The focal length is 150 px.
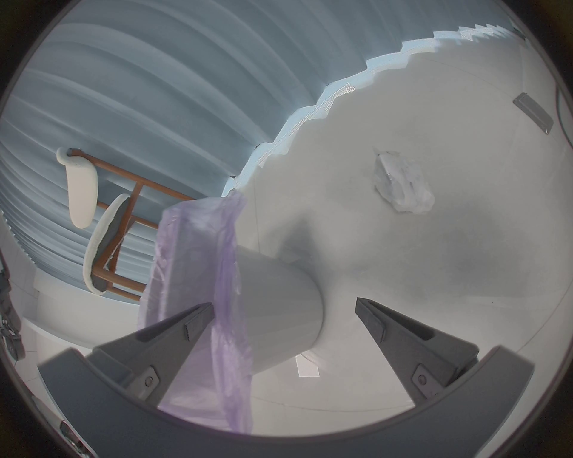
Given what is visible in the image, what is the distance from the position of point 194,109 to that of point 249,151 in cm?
27.7

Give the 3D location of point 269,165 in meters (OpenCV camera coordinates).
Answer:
(-0.067, -0.246, 0.568)

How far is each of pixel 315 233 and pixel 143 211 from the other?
2.987ft

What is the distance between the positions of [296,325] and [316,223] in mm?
206

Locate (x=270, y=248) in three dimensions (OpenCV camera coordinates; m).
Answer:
(-0.041, 0.048, 0.397)

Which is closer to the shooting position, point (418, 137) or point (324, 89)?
point (418, 137)

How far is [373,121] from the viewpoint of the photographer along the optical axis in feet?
1.00

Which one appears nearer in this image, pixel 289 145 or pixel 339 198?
pixel 339 198

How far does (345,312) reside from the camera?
0.22m

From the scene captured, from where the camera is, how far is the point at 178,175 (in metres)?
0.57

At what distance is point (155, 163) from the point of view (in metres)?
0.49

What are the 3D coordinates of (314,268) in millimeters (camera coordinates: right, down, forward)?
(54, 75, 293)

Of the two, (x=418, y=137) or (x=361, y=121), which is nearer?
(x=418, y=137)

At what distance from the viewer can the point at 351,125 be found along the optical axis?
1.154 ft

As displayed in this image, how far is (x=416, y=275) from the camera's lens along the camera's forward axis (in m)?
0.17

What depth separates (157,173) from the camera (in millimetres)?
529

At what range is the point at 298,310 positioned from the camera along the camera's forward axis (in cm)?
19.2

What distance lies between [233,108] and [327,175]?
0.38 metres

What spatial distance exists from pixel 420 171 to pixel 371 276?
18.1cm

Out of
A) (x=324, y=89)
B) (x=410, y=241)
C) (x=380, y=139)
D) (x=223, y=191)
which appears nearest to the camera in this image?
(x=410, y=241)

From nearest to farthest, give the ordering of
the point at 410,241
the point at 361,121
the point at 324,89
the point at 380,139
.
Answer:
1. the point at 410,241
2. the point at 380,139
3. the point at 361,121
4. the point at 324,89

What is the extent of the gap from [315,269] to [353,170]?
222 millimetres

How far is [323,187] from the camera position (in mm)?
348
